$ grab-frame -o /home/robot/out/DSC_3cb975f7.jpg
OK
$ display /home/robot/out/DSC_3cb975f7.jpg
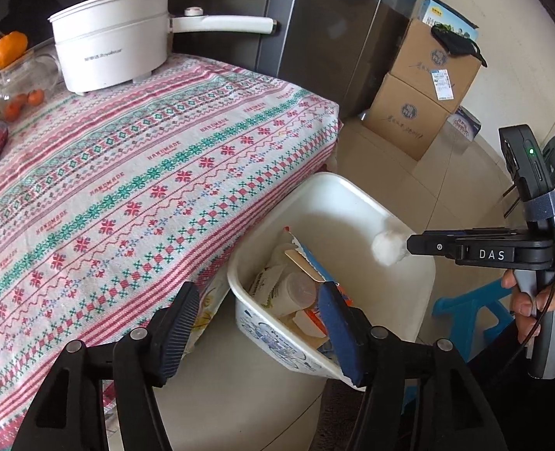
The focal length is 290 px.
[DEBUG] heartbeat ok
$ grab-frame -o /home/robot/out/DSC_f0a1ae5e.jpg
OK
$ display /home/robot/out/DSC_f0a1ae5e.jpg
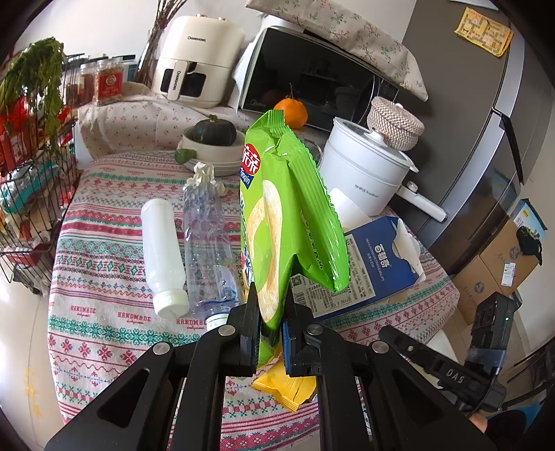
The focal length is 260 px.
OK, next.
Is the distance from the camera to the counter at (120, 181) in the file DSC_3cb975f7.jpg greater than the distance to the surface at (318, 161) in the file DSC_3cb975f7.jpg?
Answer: Nope
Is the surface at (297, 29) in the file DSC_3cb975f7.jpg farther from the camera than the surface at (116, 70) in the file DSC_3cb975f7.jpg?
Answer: Yep
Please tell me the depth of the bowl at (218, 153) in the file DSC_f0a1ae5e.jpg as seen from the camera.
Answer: Approximately 398 mm.
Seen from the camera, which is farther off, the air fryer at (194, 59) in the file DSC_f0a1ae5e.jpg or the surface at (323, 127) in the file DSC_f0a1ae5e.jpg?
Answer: The surface at (323, 127) in the file DSC_f0a1ae5e.jpg is further away.
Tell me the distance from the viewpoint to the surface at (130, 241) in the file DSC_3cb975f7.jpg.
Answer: Its depth is about 166 mm.
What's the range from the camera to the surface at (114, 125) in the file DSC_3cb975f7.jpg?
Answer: Around 240 mm.
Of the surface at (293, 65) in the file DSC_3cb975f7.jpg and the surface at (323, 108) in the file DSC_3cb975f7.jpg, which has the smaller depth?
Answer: Going with the surface at (323, 108) in the file DSC_3cb975f7.jpg.
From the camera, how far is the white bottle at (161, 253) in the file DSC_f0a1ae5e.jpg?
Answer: The camera is 222 mm from the white bottle at (161, 253) in the file DSC_f0a1ae5e.jpg.
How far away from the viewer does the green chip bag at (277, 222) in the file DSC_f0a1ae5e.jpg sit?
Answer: Approximately 70 mm.
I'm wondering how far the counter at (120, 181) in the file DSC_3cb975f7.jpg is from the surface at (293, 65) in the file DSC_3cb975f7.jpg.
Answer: About 471 mm.
